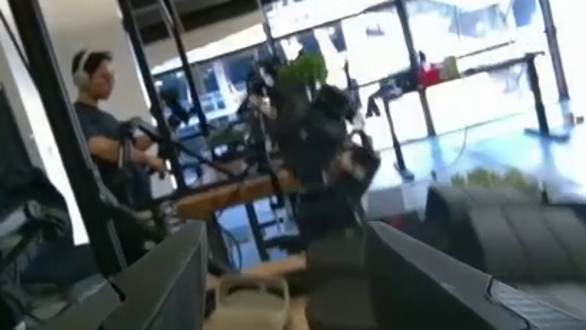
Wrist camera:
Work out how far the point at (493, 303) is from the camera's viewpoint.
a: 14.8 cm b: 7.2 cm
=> b
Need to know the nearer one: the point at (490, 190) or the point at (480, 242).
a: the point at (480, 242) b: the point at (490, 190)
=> a
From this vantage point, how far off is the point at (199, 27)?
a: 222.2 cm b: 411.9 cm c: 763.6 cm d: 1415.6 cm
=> b
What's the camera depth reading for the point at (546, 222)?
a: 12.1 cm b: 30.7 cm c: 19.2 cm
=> b
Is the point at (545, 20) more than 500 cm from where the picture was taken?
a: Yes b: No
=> b
